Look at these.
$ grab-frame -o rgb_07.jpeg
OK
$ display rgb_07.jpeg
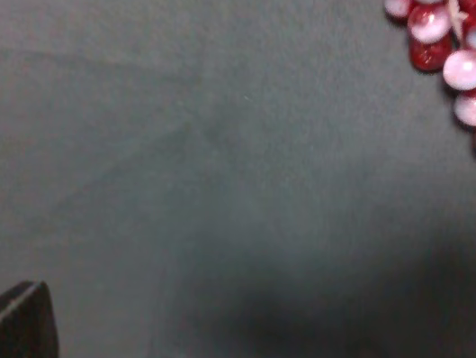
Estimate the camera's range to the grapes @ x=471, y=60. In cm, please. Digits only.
24.4
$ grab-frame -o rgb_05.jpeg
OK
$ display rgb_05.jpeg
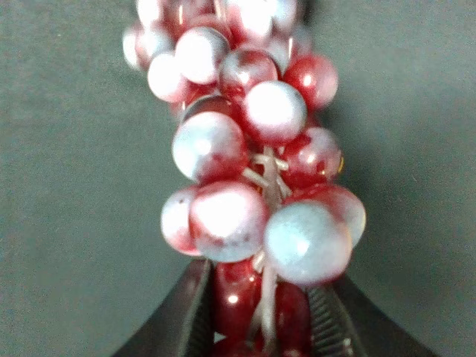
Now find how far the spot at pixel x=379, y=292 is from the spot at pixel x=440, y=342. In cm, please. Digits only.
6.2
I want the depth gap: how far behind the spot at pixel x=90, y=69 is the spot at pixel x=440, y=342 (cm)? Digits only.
7.3
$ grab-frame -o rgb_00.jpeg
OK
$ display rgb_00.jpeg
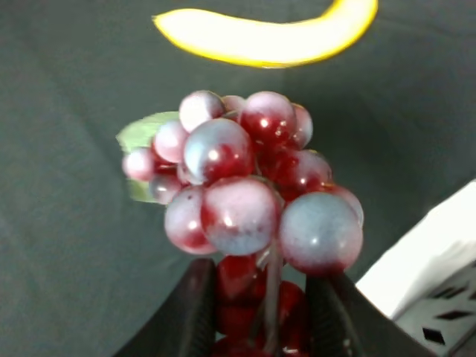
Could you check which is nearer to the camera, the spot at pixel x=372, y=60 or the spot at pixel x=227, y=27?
spot at pixel x=227, y=27
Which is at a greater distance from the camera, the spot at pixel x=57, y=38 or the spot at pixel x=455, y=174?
spot at pixel x=455, y=174
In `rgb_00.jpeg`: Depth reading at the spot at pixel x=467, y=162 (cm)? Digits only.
44.1
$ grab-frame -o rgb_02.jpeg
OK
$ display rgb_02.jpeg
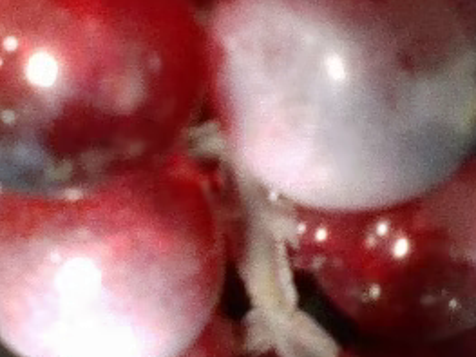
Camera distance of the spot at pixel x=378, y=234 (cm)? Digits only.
9.8
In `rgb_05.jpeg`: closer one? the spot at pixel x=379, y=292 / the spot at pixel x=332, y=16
spot at pixel x=332, y=16
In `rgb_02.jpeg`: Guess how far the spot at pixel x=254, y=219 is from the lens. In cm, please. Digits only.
10.1
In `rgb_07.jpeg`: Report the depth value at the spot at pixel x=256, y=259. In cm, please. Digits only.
29.5
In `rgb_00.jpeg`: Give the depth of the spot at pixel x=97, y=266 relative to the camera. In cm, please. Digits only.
37.7
